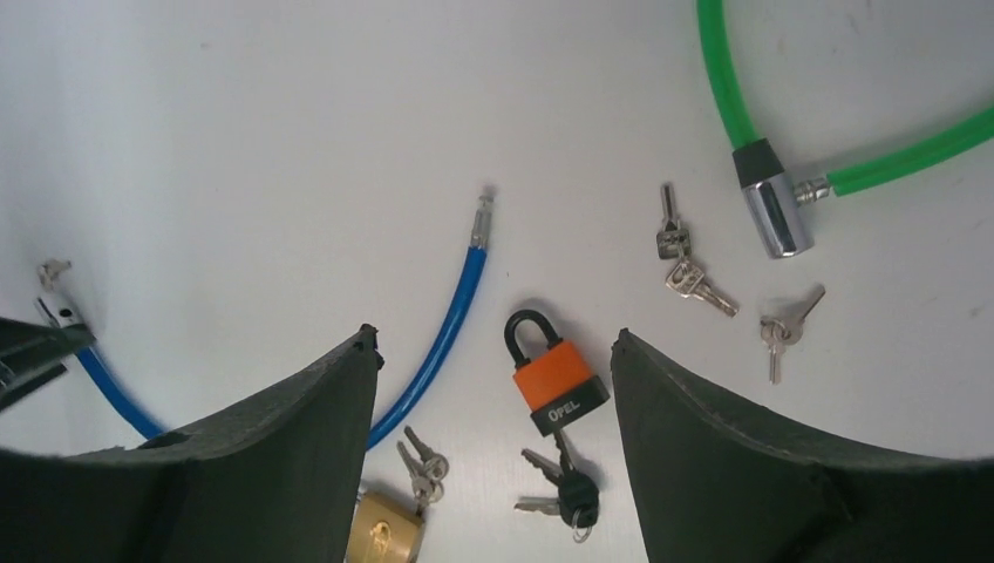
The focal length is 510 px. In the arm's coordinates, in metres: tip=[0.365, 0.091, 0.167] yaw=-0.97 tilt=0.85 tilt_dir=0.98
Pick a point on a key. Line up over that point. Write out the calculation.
Key: pixel (685, 280)
Where the gripper would land: (605, 280)
Error right in the picture ≈ 0.045 m
Error up in the picture ≈ 0.002 m
Picture right, in the arm's axes = (cos(yaw), sin(yaw)) = (cos(-0.97), sin(-0.97)) = (0.565, -0.825)
Picture up, in the arm's axes = (-sin(yaw), cos(yaw)) = (0.825, 0.565)
Move = error right × picture right + error up × picture up = 0.045 × (0.565, -0.825) + 0.002 × (0.825, 0.565) = (0.027, -0.036) m
New position = tip + move = (0.365, 0.091) + (0.027, -0.036) = (0.392, 0.055) m
Length of the move = √(0.027² + (-0.036)²) = 0.045 m
Lined up before moving (within 0.02 m)? 0.045 ≥ 0.02, so no
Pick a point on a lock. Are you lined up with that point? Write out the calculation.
Lock: pixel (560, 387)
Where the gripper would land: (605, 280)
Error right in the picture ≈ -0.020 m
Error up in the picture ≈ -0.060 m
Picture right, in the arm's axes = (cos(yaw), sin(yaw)) = (cos(-0.97), sin(-0.97)) = (0.565, -0.825)
Picture up, in the arm's axes = (-sin(yaw), cos(yaw)) = (0.825, 0.565)
Move = error right × picture right + error up × picture up = -0.020 × (0.565, -0.825) + (-0.060) × (0.825, 0.565) = (-0.061, -0.017) m
New position = tip + move = (0.365, 0.091) + (-0.061, -0.017) = (0.304, 0.074) m
Length of the move = √((-0.061)² + (-0.017)²) = 0.063 m
Lined up (within 0.02 m)? 0.063 ≥ 0.02, so no
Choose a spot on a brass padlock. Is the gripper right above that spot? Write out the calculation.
Brass padlock: pixel (388, 527)
Where the gripper would land: (605, 280)
Error right in the picture ≈ -0.145 m
Error up in the picture ≈ -0.181 m
Picture right, in the arm's axes = (cos(yaw), sin(yaw)) = (cos(-0.97), sin(-0.97)) = (0.565, -0.825)
Picture up, in the arm's axes = (-sin(yaw), cos(yaw)) = (0.825, 0.565)
Move = error right × picture right + error up × picture up = -0.145 × (0.565, -0.825) + (-0.181) × (0.825, 0.565) = (-0.231, 0.017) m
New position = tip + move = (0.365, 0.091) + (-0.231, 0.017) = (0.134, 0.108) m
Length of the move = √((-0.231)² + 0.017²) = 0.232 m
Lined up (within 0.02 m)? 0.232 ≥ 0.02, so no
